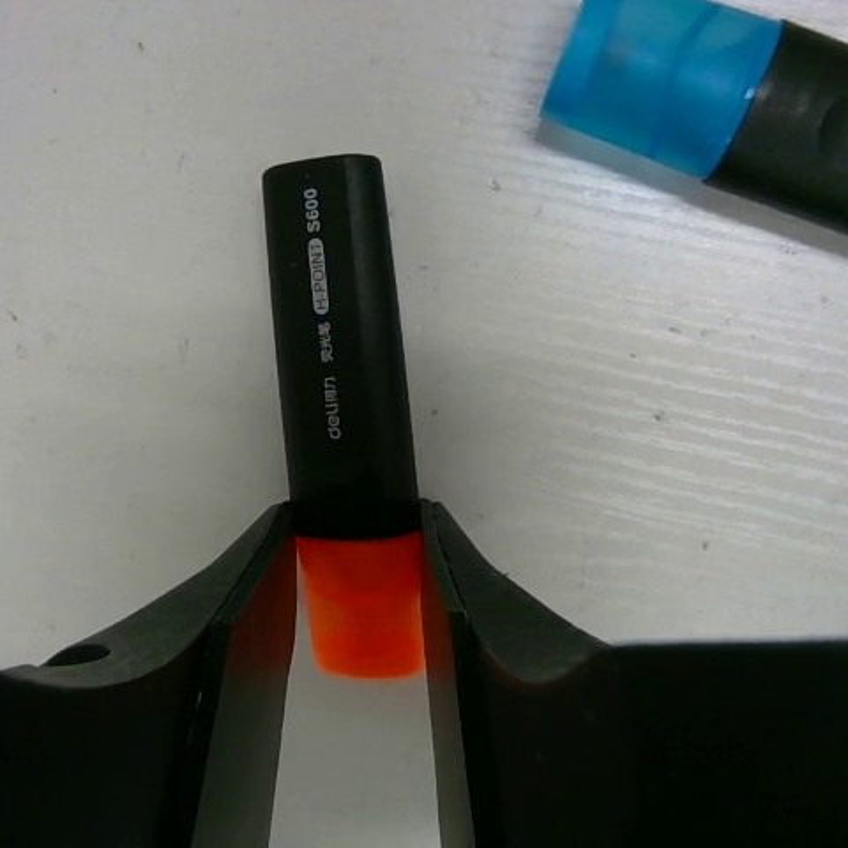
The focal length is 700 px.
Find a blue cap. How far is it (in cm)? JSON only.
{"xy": [658, 78], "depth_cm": 11.4}
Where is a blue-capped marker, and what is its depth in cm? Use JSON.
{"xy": [792, 119], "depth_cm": 11.1}
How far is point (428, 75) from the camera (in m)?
0.136
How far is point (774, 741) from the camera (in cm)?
3.0
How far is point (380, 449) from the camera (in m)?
0.134
